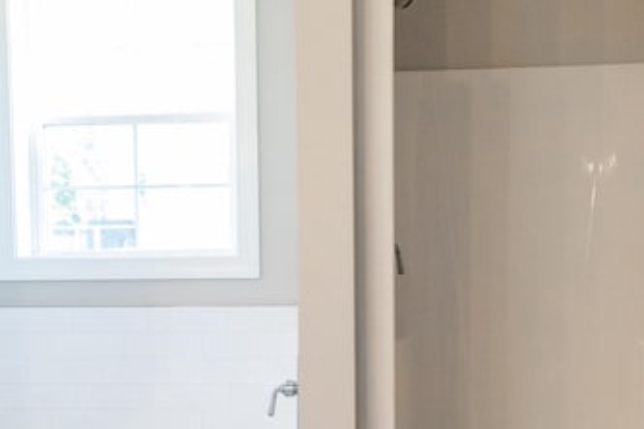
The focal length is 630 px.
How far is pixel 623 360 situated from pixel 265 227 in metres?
1.29

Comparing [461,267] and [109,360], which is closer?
[461,267]

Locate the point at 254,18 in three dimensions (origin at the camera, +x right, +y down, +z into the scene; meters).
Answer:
(-0.26, -0.73, 2.39)

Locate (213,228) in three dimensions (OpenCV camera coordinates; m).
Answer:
(-0.44, 0.06, 2.53)

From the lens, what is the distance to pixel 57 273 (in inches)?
95.2

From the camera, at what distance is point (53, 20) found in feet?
8.50

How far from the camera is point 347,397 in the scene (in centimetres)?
125

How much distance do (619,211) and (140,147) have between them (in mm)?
1773

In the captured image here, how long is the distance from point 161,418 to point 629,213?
5.87 ft

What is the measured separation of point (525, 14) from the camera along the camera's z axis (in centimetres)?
208

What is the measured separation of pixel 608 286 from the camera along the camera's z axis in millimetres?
1993

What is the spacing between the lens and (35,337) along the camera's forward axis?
2.40 metres

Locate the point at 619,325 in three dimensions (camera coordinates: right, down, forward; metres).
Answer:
(0.92, 0.35, 1.98)

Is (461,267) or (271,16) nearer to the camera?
(461,267)

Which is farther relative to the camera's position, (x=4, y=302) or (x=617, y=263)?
(x=4, y=302)

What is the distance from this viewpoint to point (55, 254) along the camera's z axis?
2.46m

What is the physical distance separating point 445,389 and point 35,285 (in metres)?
1.61

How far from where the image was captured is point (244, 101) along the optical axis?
2392mm

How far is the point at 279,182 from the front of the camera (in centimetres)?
240

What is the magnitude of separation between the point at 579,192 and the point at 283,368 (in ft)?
3.95

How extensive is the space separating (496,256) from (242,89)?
1.10 meters
